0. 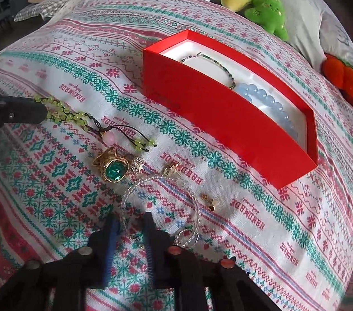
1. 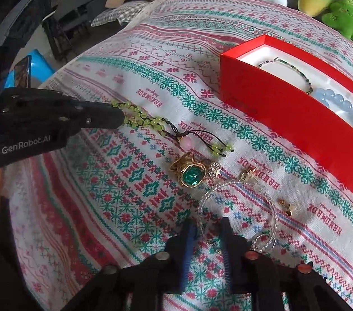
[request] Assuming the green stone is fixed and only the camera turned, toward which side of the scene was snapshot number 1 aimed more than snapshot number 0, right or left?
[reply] left
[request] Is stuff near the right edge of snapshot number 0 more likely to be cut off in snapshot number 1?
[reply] yes
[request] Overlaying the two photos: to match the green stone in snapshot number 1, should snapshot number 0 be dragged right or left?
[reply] right
